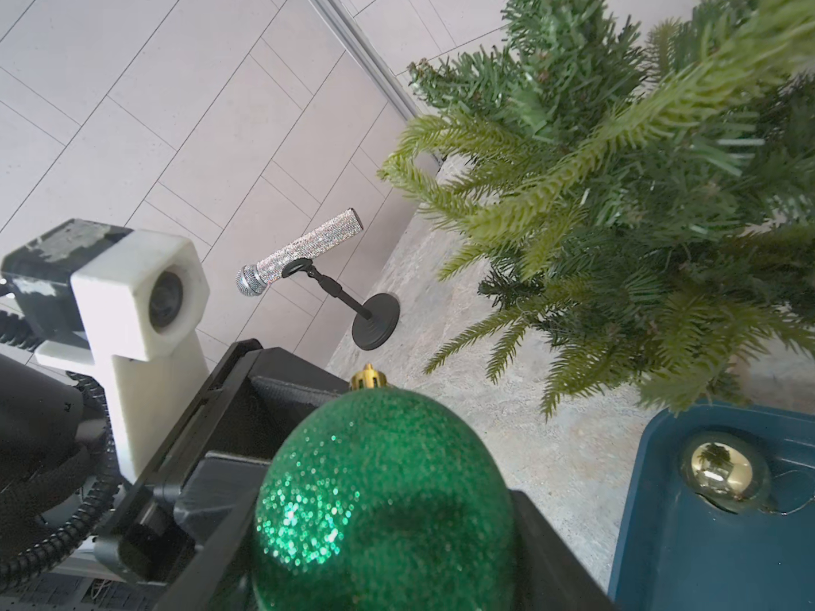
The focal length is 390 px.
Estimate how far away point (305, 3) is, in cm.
72.3
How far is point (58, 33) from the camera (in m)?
0.56
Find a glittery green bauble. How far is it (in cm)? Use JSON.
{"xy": [383, 509], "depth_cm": 8.0}
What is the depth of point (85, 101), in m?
0.59
